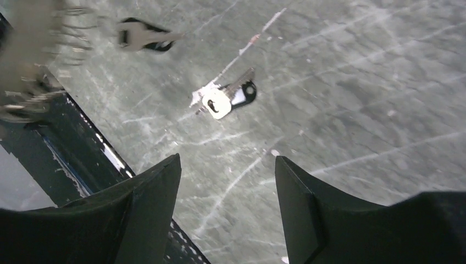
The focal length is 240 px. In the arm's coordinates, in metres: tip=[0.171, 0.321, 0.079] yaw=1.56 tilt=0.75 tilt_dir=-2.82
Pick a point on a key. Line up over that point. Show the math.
Key: at (136, 36)
Going straight down, the gripper lands at: (253, 139)
Offset right in the image ≈ -0.114 m
Offset up in the image ≈ 0.095 m
Image right, in the arm's axes = (cos(yaw), sin(yaw)) = (cos(1.56), sin(1.56)) = (0.011, 1.000)
Image up, in the arm's axes = (-sin(yaw), cos(yaw)) = (-1.000, 0.011)
Move = offset right × image right + offset up × image up = -0.114 × (0.011, 1.000) + 0.095 × (-1.000, 0.011) = (-0.096, -0.113) m
New position = tip + move = (0.171, 0.321) + (-0.096, -0.113) = (0.075, 0.208) m
Distance to move = √((-0.096)² + (-0.113)²) = 0.148 m
Lined up already (within 0.02 m)? 0.148 ≥ 0.02, so no
